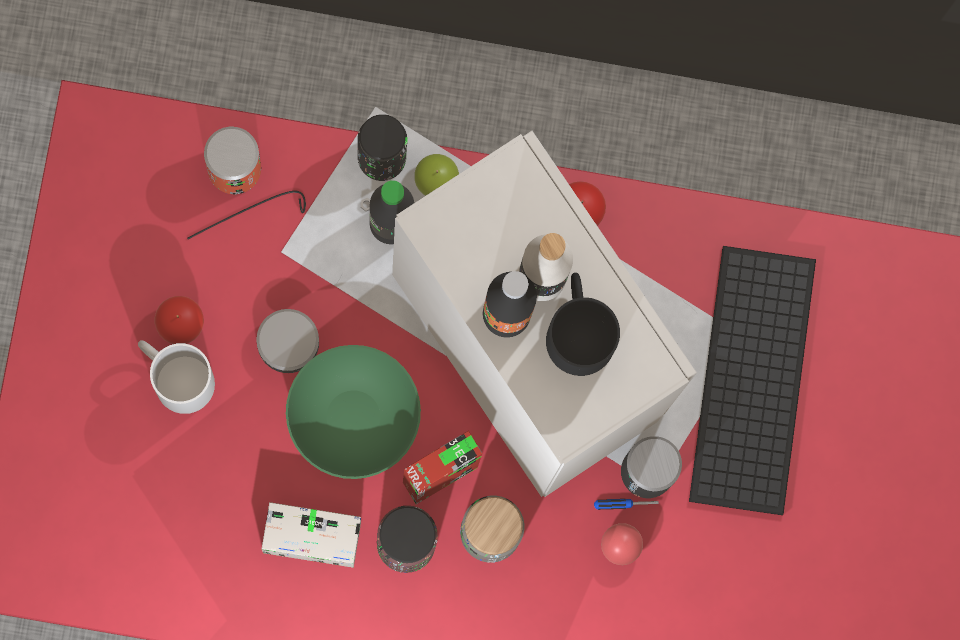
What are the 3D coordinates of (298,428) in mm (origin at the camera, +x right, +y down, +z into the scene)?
(-246, 147, 4315)

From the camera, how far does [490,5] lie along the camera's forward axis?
5025 mm

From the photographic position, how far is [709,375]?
4.369m

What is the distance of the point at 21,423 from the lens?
433.9cm

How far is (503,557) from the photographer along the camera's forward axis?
14.024 feet

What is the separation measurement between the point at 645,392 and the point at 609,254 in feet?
0.585

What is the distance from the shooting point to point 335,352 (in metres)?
4.311

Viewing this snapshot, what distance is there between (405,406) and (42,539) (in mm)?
524

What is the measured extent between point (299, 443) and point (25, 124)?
1.157 m

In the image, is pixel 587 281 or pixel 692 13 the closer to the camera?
pixel 587 281

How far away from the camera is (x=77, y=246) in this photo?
172.35 inches

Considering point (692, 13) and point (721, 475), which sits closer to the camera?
point (721, 475)

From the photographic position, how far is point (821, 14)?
474.6cm

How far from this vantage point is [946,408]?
4.388 meters

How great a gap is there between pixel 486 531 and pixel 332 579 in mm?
241

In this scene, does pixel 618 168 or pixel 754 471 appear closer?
pixel 754 471

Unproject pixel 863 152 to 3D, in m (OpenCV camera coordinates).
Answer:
(0.635, -0.277, 5.264)

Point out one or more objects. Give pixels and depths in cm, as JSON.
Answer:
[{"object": "bottle", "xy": [509, 304], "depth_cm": 376.9}, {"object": "box", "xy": [311, 534], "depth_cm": 425.4}]
